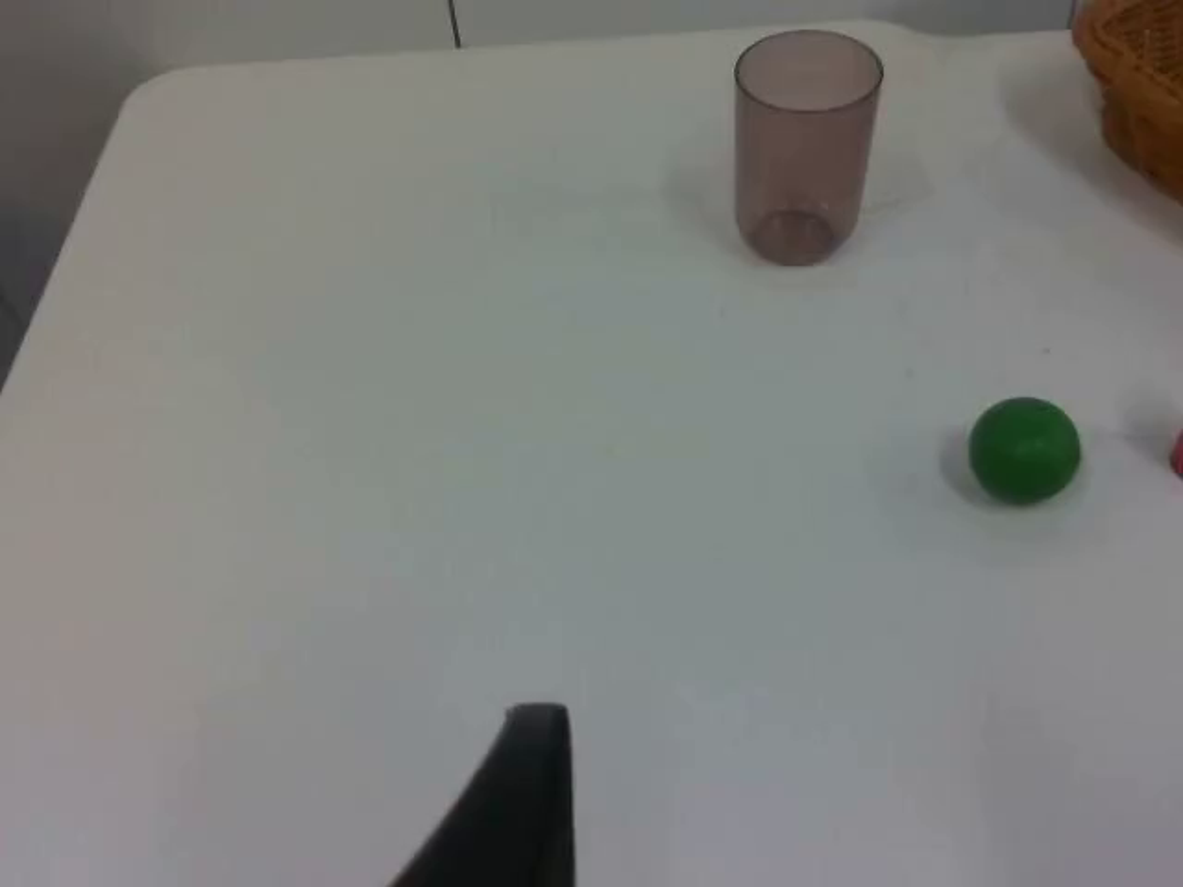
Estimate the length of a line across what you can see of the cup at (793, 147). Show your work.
Actual size ≈ 6.4 cm
Edges: (734, 147), (869, 147)
Size in pixels = 869 − 734 = 135 px
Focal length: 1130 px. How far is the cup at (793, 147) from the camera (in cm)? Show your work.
Depth = focal length × actual size / size in pixels = 1130 × 6.4 / 135 = 53.6 cm
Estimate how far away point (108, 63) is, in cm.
74.8
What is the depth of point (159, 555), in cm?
49.4
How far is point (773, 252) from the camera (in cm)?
59.1
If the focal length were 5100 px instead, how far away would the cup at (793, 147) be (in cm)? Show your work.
Depth = focal length × actual size / size in pixels = 5100 × 6.4 / 135 = 241.8 cm
